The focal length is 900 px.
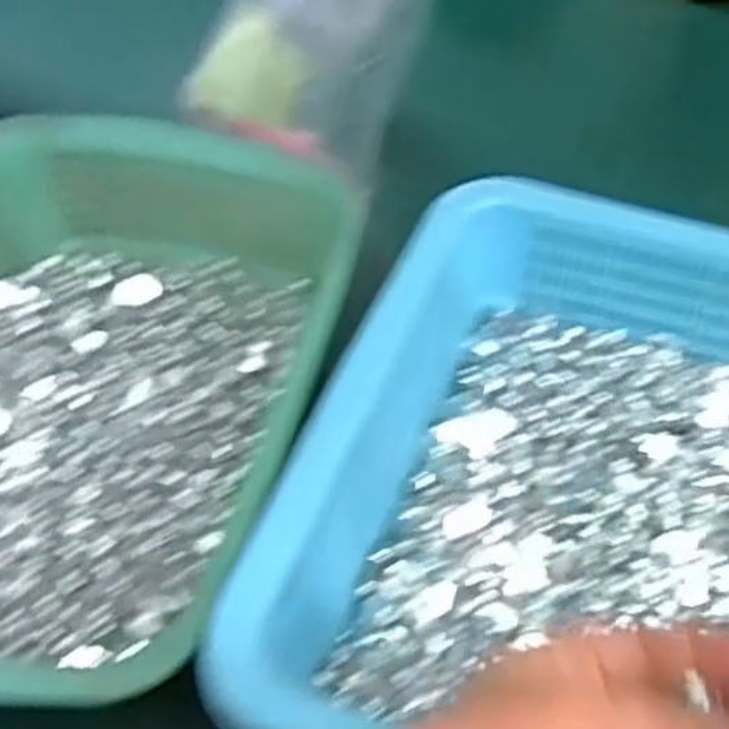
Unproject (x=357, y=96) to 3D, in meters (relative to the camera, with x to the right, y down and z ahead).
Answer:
(0.000, -0.157, 0.559)

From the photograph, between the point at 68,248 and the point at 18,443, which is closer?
the point at 18,443

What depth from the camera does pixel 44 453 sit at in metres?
0.450

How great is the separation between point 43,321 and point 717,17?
593 mm

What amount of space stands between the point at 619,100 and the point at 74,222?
1.582ft

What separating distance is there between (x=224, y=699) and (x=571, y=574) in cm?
15.7

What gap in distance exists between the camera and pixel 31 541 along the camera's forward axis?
417mm

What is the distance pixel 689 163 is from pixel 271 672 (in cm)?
66.8

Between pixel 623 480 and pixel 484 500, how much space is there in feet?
0.209

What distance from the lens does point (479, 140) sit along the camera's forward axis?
0.811m

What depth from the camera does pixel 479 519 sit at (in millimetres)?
394

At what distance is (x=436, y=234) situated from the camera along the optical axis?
1.399ft

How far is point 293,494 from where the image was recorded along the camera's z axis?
1.120ft

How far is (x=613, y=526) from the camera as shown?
380mm

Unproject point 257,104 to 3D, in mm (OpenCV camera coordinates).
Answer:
(-62, -159, 593)

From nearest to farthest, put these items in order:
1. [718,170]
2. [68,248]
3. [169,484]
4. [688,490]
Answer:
[688,490] < [169,484] < [68,248] < [718,170]

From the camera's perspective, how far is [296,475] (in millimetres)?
345

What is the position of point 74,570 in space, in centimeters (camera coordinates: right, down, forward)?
(-12.4, 9.2, 40.5)

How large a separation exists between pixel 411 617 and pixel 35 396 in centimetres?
22.4

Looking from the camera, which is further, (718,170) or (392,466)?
(718,170)

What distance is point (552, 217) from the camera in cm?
44.5

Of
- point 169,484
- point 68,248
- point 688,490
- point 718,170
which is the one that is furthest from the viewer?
point 718,170
